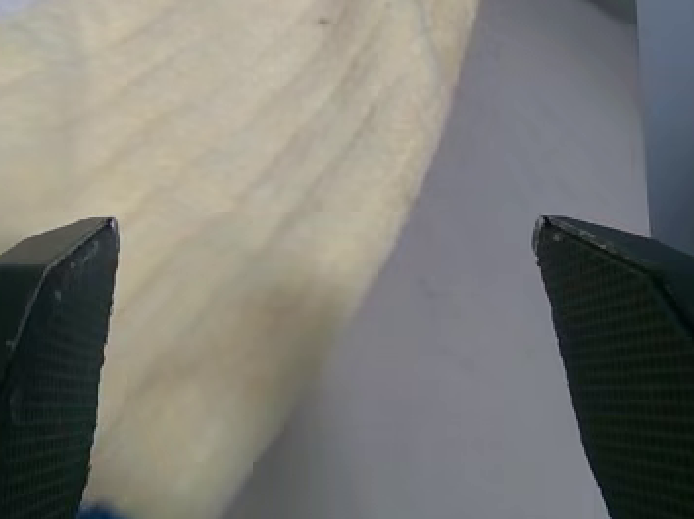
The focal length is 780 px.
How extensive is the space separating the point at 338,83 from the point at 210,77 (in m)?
0.041

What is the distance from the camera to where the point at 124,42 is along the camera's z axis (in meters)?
0.182

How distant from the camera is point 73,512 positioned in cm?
8.1

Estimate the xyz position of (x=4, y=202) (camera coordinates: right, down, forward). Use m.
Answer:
(-0.062, -0.010, 0.133)

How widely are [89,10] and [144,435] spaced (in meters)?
0.114

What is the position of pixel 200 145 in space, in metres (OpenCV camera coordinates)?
(-0.033, -0.026, 0.172)

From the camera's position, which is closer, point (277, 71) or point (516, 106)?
point (277, 71)

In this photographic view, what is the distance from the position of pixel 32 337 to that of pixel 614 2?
1.385 feet

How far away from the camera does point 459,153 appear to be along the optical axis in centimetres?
24.5

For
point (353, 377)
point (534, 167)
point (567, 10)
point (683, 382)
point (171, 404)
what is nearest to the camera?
point (683, 382)

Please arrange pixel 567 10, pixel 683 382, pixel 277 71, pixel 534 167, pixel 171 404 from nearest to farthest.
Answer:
pixel 683 382, pixel 171 404, pixel 277 71, pixel 534 167, pixel 567 10

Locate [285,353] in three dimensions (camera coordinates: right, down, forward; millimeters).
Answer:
(-13, 19, 156)

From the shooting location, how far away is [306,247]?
0.565ft

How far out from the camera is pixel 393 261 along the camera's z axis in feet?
0.642

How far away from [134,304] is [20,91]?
57mm

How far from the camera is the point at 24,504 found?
6.7 centimetres

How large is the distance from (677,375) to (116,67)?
141 mm

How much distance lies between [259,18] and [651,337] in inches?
6.63

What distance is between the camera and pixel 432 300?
19.4 cm

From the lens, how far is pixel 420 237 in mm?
208

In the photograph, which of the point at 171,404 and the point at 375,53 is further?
the point at 375,53

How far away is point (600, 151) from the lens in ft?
0.973

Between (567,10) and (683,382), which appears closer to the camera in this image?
(683,382)
